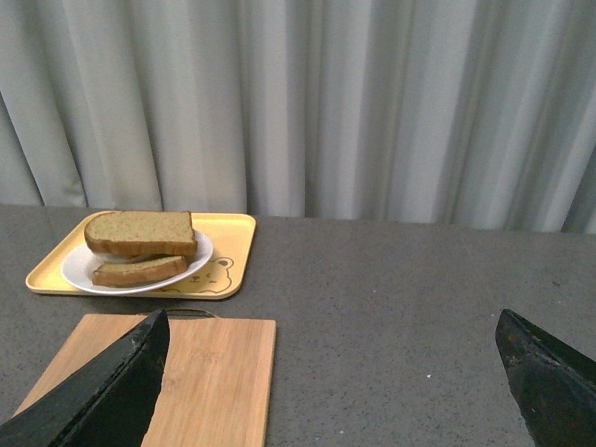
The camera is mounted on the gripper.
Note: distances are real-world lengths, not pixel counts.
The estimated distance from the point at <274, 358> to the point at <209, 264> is twenty-one centimetres.
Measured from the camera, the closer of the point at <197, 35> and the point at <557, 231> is the point at <197, 35>.
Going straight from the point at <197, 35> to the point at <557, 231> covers seventy centimetres.
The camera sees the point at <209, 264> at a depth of sixty-one centimetres.
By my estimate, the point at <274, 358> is forty-five centimetres from the camera.
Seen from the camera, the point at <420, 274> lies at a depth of fifty-nine centimetres.
